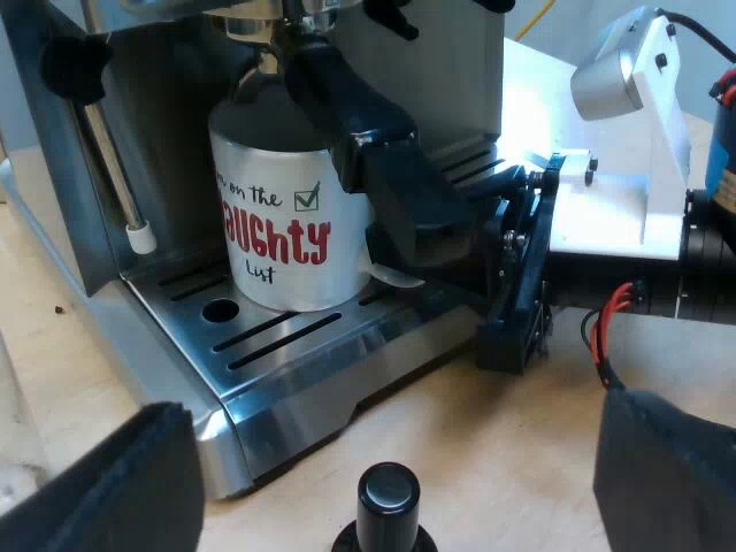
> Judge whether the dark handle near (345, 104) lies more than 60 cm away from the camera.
Nope
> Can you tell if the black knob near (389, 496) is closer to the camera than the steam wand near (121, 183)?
Yep
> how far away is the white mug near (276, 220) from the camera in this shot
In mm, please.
About 322 mm
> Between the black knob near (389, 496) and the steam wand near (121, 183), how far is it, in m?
About 0.199 m
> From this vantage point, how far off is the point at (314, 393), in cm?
About 33.5 cm
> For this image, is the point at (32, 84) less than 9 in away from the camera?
Nope
